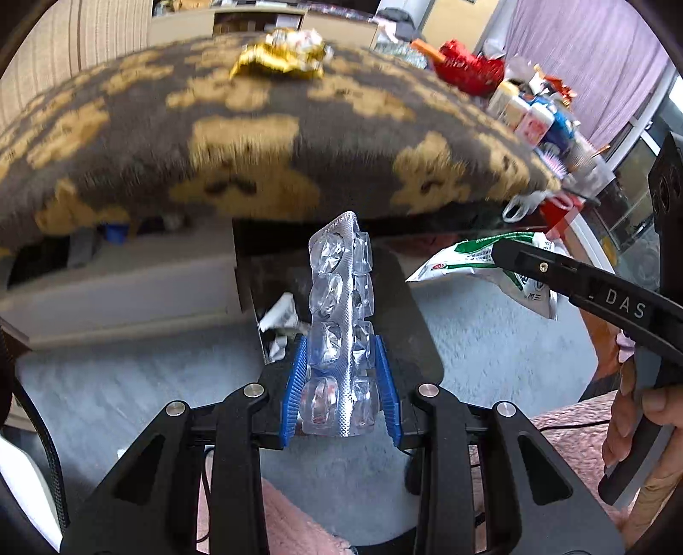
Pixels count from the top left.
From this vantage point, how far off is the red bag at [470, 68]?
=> Around 444 millimetres.
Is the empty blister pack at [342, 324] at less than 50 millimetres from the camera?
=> No.
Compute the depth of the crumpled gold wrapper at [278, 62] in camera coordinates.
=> Around 196 millimetres.
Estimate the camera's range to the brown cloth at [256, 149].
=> Around 164 millimetres.
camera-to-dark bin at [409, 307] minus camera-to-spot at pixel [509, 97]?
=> Around -90 millimetres.
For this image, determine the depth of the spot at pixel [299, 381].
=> Around 88 millimetres.
